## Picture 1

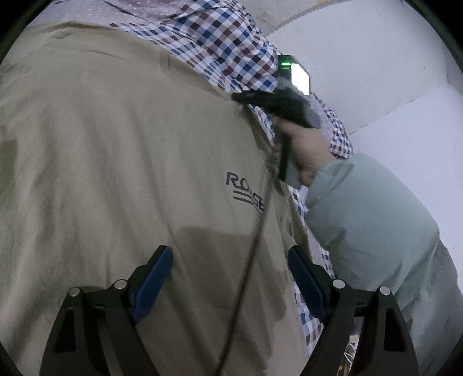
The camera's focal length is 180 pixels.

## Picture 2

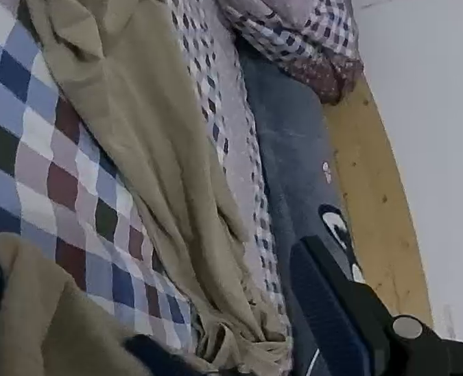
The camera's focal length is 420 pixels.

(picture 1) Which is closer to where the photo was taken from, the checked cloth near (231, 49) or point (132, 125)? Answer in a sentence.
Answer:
Depth-wise, of the checked cloth near (231, 49) and point (132, 125), the nearer is point (132, 125).
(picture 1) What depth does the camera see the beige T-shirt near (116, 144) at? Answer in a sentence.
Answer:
The depth of the beige T-shirt near (116, 144) is 12.1 centimetres.
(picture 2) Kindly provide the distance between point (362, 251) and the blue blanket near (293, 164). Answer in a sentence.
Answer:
The estimated distance from the blue blanket near (293, 164) to point (362, 251) is 38.5 centimetres.
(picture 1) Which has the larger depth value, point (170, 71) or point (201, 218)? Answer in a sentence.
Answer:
Between point (170, 71) and point (201, 218), the object deeper in the scene is point (170, 71).
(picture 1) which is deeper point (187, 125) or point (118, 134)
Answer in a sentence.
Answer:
Of point (187, 125) and point (118, 134), the one farther from the camera is point (187, 125).
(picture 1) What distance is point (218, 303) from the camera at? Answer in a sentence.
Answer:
Point (218, 303) has a depth from the camera of 13.3 centimetres.
